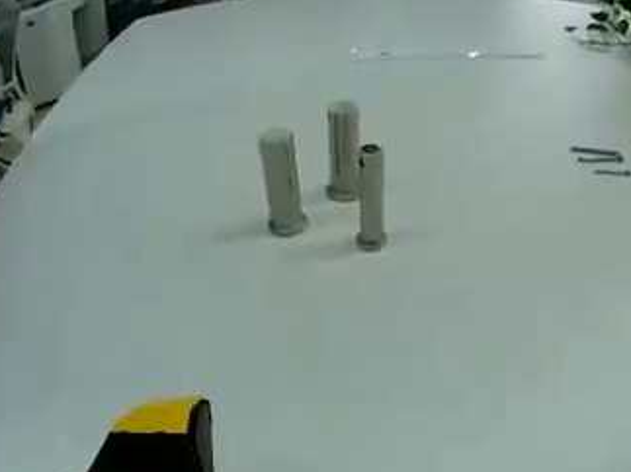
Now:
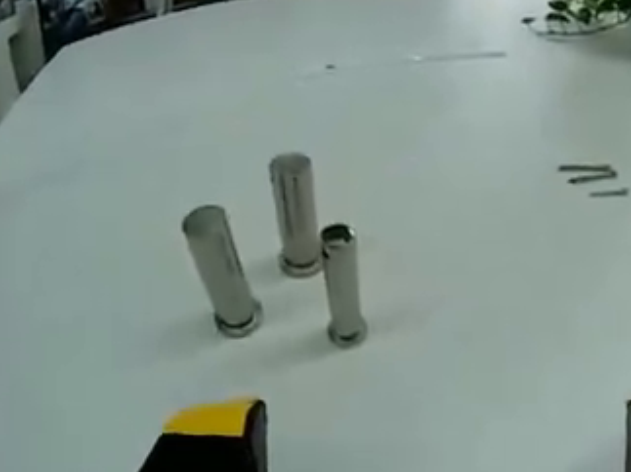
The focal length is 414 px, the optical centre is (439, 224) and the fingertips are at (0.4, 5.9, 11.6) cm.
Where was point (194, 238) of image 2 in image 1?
[266, 150]
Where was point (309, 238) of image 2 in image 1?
[352, 173]
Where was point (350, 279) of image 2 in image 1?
[379, 189]
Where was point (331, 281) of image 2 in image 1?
[363, 196]
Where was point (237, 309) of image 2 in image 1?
[287, 217]
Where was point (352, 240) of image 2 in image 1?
[383, 156]
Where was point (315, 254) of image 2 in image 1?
[355, 185]
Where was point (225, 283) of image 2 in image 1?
[282, 195]
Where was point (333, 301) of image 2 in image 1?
[362, 211]
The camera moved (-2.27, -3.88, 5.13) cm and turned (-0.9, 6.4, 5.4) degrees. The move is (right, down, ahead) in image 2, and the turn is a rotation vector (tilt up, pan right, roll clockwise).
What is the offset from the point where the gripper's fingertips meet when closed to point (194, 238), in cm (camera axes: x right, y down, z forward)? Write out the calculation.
Same point in image 1: (266, 150)
Lens distortion: too large to triangulate
Depth ≈ 13.8 cm
Right of the camera ≈ -9.3 cm
Down from the camera ≈ 0.6 cm
Offset = (right, down, depth) - fingertips = (-9.3, 0.6, 13.8) - (0.4, 5.9, 11.6) = (-9.7, -5.3, 2.2) cm
Would the fingertips close on that exact spot? no
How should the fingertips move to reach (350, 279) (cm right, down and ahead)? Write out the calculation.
Same point in image 1: (379, 189)
Lens distortion: small
Without the rotation = (379, 189) rotated by (0.9, -6.4, -5.4) degrees = (327, 190)
Parallax in y = 190 - 279 = -89 px
Pixels from centre = 190 - 224 = -34 px
Depth = (focal length × move down - pixels from centre × move ahead) / parallax = (414 × (-3.88) - (-34) × 5.13) / (-89) = (-1606.32 - (-174.42)) / (-89) = -1431.9 / (-89) = 16.1 cm
Right of the camera = (x - centre x) × depth / focal length = (350 - 439) × 16.1 / 414 = -3.5 cm
Down from the camera = (y - centre y) × depth / focal length = (279 - 224) × 16.1 / 414 = 2.1 cm
Offset = (right, down, depth) - fingertips = (-3.5, 2.1, 16.1) - (0.4, 5.9, 11.6) = (-3.9, -3.8, 4.5) cm
Would the fingertips close on that exact spot? no
